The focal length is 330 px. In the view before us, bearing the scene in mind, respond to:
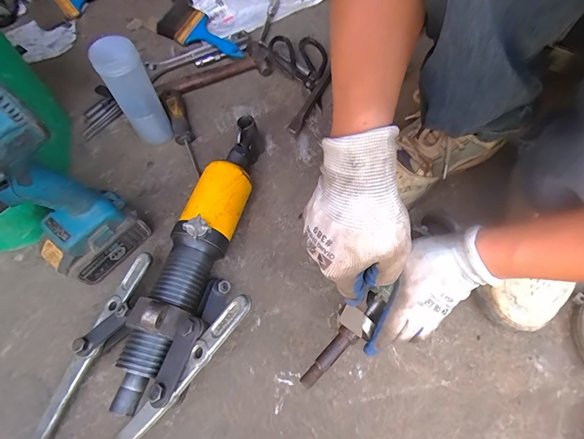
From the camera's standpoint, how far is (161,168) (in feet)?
1.774

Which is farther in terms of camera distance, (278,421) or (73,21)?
(73,21)

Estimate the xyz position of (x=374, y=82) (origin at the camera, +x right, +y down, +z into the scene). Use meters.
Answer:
(0.062, -0.102, 0.248)

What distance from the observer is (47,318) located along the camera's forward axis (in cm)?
44.4

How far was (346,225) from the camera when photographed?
254mm

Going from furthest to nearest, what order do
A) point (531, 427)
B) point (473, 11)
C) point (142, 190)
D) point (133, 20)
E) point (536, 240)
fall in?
point (133, 20), point (142, 190), point (531, 427), point (536, 240), point (473, 11)

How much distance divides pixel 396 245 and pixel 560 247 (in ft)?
0.475

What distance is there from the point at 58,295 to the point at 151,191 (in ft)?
0.615

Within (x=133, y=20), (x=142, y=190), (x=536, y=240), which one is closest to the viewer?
(x=536, y=240)

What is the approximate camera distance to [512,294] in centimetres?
38.8

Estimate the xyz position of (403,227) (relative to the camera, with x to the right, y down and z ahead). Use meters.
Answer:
(0.087, 0.007, 0.256)

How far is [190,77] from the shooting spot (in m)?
0.601

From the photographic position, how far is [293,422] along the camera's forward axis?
379 millimetres

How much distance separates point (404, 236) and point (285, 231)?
0.824 ft

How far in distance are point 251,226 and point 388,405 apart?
0.966 feet

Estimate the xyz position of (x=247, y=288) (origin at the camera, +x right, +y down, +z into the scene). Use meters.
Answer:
(-0.060, 0.094, 0.451)

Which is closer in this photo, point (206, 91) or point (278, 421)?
point (278, 421)

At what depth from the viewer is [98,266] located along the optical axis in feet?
1.456

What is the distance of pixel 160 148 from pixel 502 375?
0.587 meters

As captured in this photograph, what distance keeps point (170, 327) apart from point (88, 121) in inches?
16.66

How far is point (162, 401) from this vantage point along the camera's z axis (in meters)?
0.325

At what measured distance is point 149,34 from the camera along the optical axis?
2.259ft

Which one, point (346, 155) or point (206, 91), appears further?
point (206, 91)
